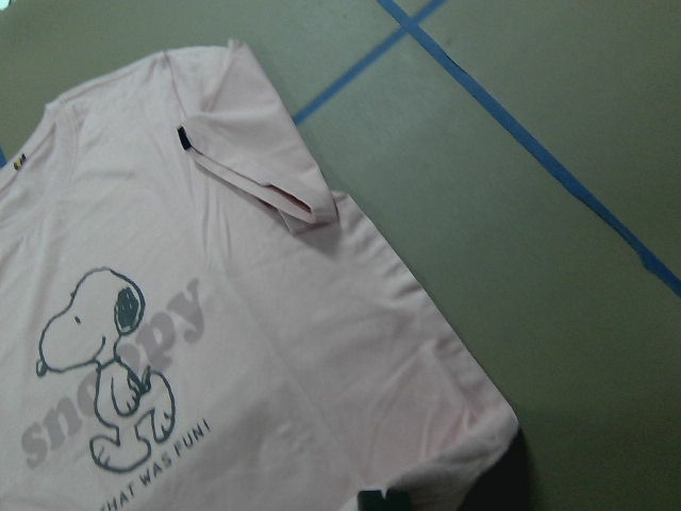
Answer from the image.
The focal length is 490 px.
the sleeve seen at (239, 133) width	9.1 cm
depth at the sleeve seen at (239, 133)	42.3 cm
